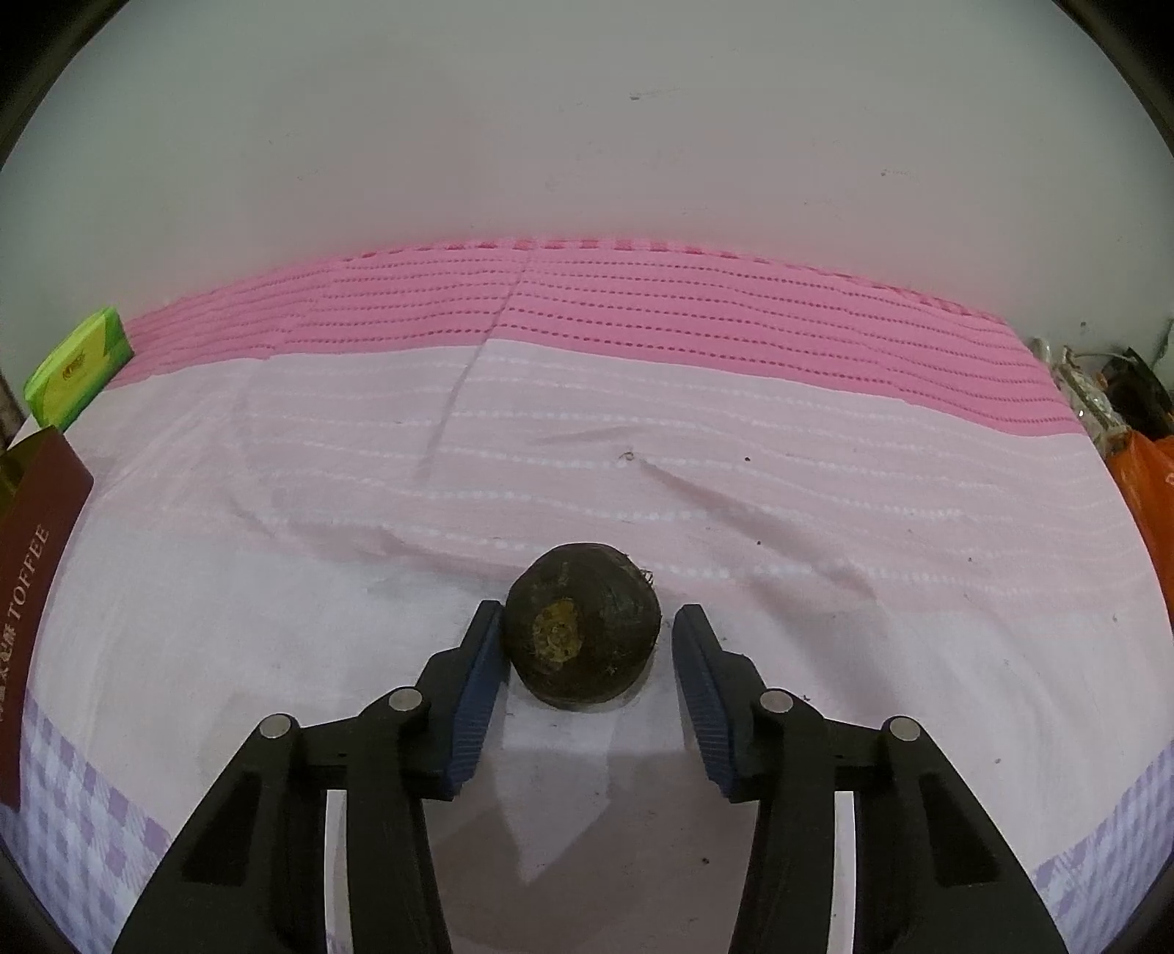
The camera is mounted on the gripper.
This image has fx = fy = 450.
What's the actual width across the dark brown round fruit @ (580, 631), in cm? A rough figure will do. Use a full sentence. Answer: The real-world width of the dark brown round fruit @ (580, 631) is close to 4 cm.
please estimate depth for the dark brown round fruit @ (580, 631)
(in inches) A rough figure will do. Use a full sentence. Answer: The depth of the dark brown round fruit @ (580, 631) is 4 in.
